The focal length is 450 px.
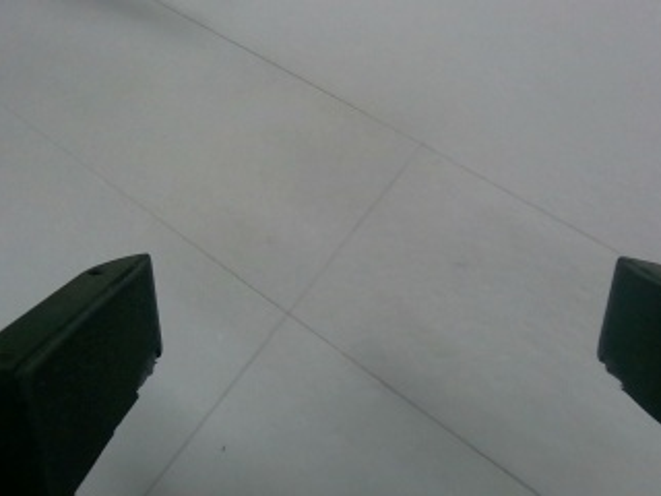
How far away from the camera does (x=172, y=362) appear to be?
16.0 cm

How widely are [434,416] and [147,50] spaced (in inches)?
8.30

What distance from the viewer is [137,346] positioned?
3.24 inches

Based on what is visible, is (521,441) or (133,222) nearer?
(521,441)

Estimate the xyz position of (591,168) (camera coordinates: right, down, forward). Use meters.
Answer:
(0.110, -0.034, 0.187)

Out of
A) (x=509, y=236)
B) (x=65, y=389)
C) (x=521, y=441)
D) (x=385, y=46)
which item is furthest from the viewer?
(x=385, y=46)

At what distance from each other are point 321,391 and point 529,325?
0.079 m

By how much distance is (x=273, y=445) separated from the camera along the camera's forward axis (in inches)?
5.84

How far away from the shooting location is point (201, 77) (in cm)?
21.3

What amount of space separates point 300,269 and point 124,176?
8.8 cm

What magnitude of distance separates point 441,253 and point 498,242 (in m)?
0.023

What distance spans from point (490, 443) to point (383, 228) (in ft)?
0.279

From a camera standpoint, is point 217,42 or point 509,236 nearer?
point 509,236

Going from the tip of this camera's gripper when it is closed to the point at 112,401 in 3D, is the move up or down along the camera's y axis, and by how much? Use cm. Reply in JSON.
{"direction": "down", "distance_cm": 1.9}

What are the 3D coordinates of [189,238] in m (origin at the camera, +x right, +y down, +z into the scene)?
(-0.056, -0.004, 0.180)

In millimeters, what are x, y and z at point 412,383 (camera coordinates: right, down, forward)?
(28, 47, 155)

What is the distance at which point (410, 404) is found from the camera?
152mm

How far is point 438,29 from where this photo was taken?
0.727 ft

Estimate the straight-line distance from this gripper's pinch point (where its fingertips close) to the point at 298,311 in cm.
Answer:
6.1

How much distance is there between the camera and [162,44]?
22.3 cm

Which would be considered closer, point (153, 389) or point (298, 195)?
point (153, 389)

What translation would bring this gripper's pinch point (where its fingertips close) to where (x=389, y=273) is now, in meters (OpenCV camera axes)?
(0.012, 0.003, 0.059)

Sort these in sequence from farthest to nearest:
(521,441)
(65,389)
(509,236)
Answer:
(509,236) > (521,441) > (65,389)

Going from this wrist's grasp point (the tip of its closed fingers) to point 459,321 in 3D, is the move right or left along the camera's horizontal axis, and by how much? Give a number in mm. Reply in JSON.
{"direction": "right", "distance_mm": 37}

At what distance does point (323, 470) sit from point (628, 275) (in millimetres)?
108

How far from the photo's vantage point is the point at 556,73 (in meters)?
0.209

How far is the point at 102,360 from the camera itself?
0.234ft
